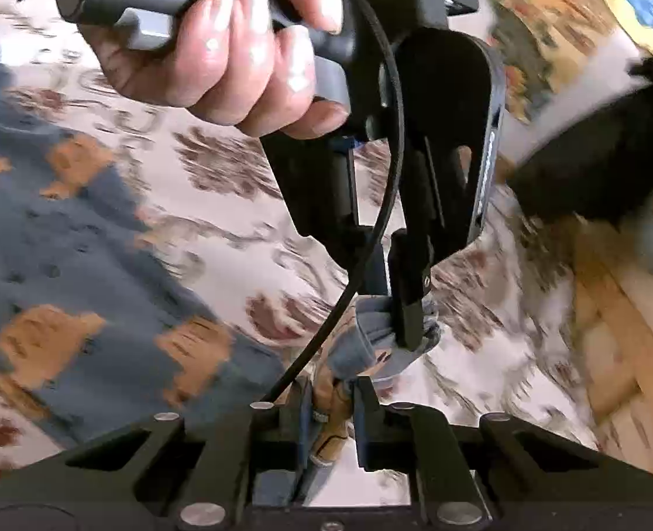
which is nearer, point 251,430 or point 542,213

Point 251,430

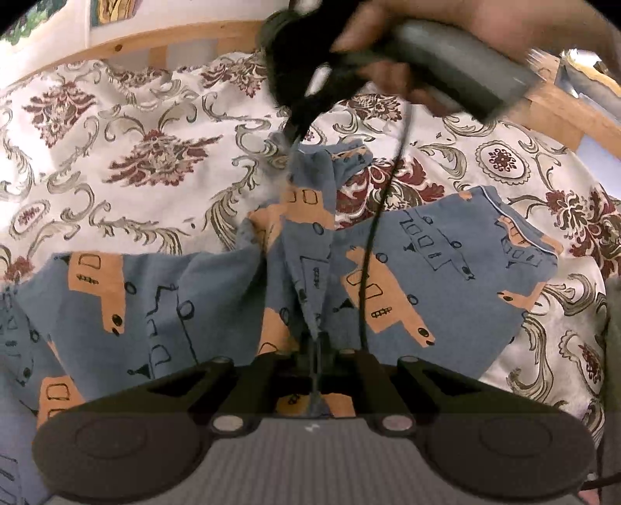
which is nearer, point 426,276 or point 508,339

Point 508,339

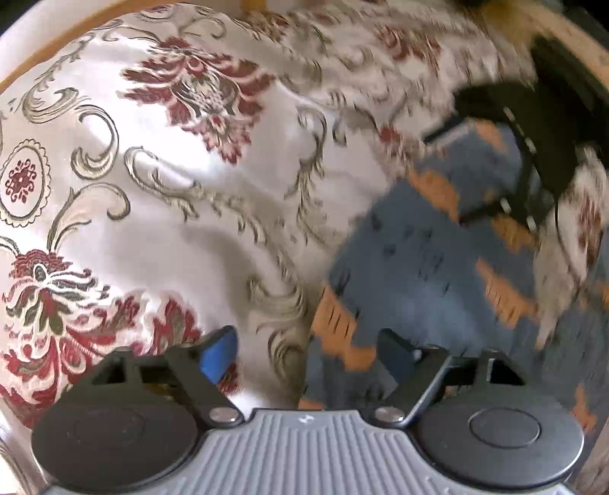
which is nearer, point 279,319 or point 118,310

Point 118,310

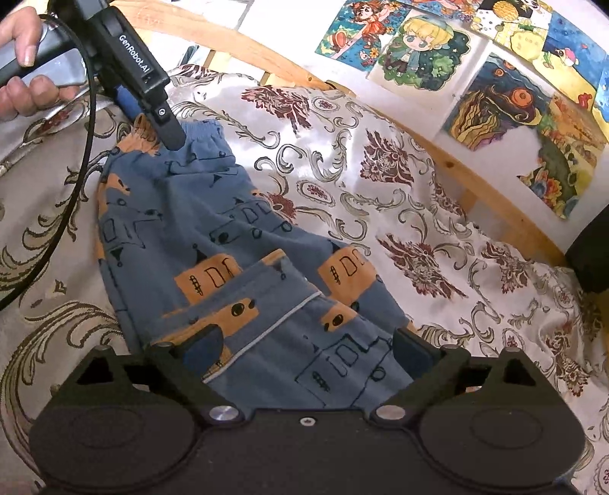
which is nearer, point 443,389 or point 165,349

Point 443,389

